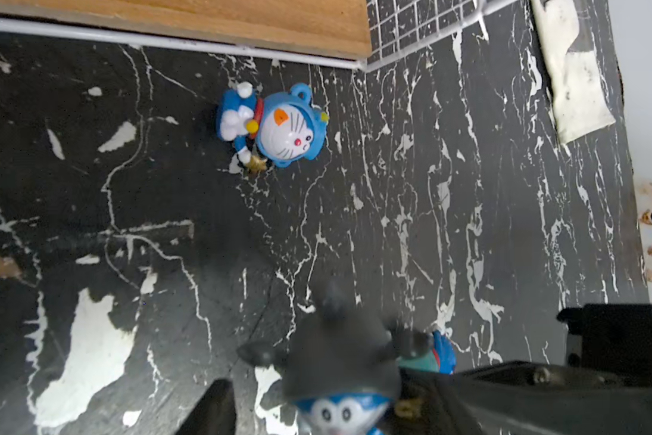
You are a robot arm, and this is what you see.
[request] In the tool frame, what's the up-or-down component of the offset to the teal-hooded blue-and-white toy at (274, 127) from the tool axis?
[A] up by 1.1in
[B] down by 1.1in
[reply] [A] up by 1.1in
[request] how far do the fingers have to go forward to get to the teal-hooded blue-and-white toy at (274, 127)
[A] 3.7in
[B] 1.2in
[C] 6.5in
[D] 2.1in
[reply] [A] 3.7in
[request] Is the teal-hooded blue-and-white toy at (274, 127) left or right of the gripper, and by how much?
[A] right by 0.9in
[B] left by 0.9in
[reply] [B] left by 0.9in
